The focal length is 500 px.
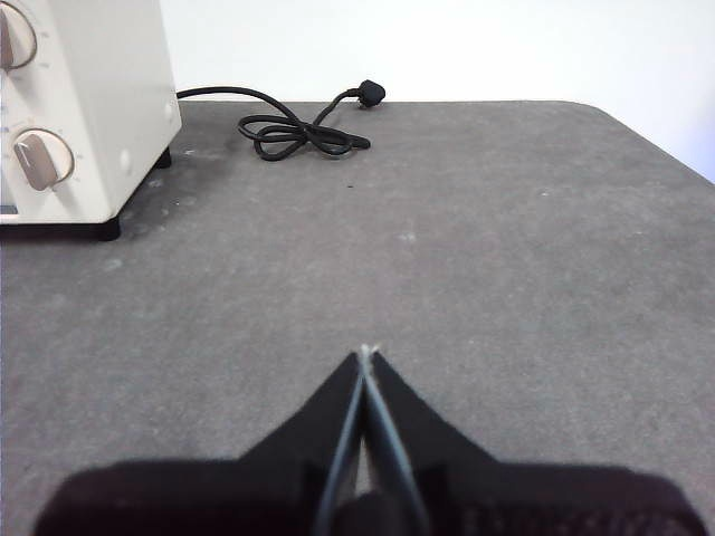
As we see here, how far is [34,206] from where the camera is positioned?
346mm

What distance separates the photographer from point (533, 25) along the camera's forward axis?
681 millimetres

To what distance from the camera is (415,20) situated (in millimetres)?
668

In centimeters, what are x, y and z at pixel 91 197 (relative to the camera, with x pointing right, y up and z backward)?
(-19.1, 4.8, -35.1)

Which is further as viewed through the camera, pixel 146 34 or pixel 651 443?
pixel 146 34

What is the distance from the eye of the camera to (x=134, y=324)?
1.032ft

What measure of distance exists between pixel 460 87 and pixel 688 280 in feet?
1.484

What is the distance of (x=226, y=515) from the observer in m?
0.052

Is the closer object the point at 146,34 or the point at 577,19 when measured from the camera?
the point at 146,34

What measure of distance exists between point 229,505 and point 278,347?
25.4 centimetres

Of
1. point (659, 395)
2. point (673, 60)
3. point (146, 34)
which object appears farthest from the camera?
point (673, 60)

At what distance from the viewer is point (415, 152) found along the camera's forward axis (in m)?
0.573

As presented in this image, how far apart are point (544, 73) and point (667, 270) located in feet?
1.431

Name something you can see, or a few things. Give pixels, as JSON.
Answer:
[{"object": "cord", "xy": [296, 133]}]

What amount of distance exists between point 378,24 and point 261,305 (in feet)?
1.603

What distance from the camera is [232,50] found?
0.676m

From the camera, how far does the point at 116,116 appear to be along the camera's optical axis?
373 millimetres

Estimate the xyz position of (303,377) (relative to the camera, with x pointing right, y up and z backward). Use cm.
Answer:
(-3.5, -6.3, -28.3)
